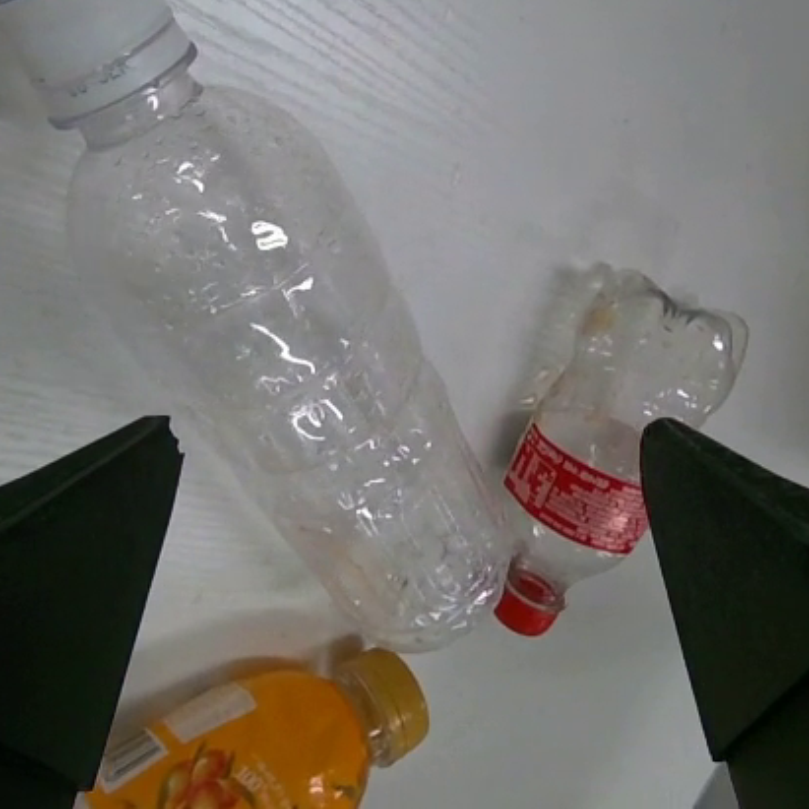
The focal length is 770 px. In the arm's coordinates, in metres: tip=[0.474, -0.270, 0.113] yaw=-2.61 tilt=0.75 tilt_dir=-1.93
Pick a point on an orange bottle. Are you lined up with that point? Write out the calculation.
Orange bottle: pixel (280, 739)
Going straight down, the gripper lands at: (224, 290)
Offset right in the image ≈ -0.013 m, ignoring height (the point only appears right of the landing spot because of the viewpoint)
Offset up in the image ≈ -0.144 m
Image right, in the arm's axes = (cos(yaw), sin(yaw)) = (cos(-2.61), sin(-2.61)) = (-0.862, -0.507)
Image up, in the arm's axes = (-sin(yaw), cos(yaw)) = (0.507, -0.862)
Move = offset right × image right + offset up × image up = -0.013 × (-0.862, -0.507) + (-0.144) × (0.507, -0.862) = (-0.062, 0.131) m
Goal = tip + move = (0.474, -0.270) + (-0.062, 0.131) = (0.412, -0.139) m
Length of the move = √((-0.062)² + 0.131²) = 0.145 m
Lined up (within 0.02 m)? 0.145 ≥ 0.02, so no
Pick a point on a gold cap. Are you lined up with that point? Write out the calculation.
Gold cap: pixel (376, 672)
Going straight down, the gripper lands at: (224, 290)
Offset right in the image ≈ 0.030 m
Offset up in the image ≈ -0.154 m
Image right, in the arm's axes = (cos(yaw), sin(yaw)) = (cos(-2.61), sin(-2.61)) = (-0.862, -0.507)
Image up, in the arm's axes = (-sin(yaw), cos(yaw)) = (0.507, -0.862)
Move = offset right × image right + offset up × image up = 0.030 × (-0.862, -0.507) + (-0.154) × (0.507, -0.862) = (-0.104, 0.118) m
Goal = tip + move = (0.474, -0.270) + (-0.104, 0.118) = (0.370, -0.152) m
Length of the move = √((-0.104)² + 0.118²) = 0.157 m
Lined up (within 0.02 m)? 0.157 ≥ 0.02, so no
